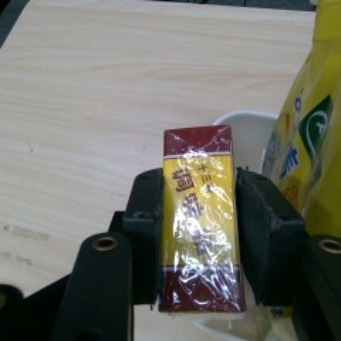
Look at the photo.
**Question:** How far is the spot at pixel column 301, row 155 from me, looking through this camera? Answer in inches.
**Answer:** 3.6

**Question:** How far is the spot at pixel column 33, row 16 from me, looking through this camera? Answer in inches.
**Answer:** 16.2

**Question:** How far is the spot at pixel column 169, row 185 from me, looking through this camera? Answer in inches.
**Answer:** 3.8

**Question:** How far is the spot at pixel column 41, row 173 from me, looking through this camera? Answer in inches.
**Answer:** 12.5

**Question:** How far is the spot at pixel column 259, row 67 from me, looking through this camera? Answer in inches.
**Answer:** 13.0

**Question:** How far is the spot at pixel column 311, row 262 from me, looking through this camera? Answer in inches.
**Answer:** 2.5

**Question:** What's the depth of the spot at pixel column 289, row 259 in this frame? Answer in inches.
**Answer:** 2.8

